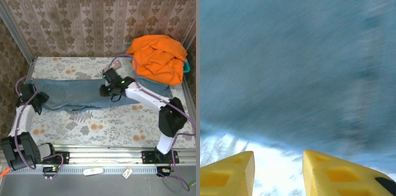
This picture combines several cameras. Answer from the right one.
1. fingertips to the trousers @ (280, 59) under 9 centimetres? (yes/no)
no
